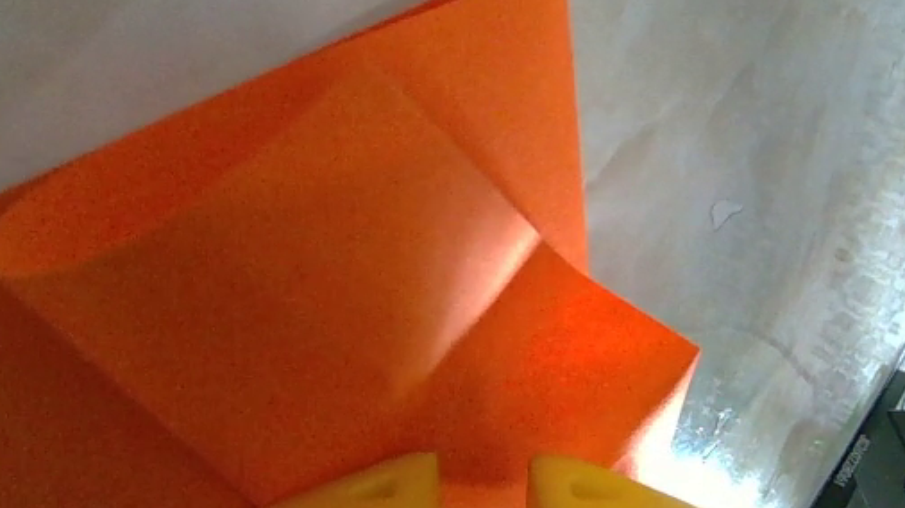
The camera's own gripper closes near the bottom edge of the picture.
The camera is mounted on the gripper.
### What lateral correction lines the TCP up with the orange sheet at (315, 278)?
0.017 meters to the left.

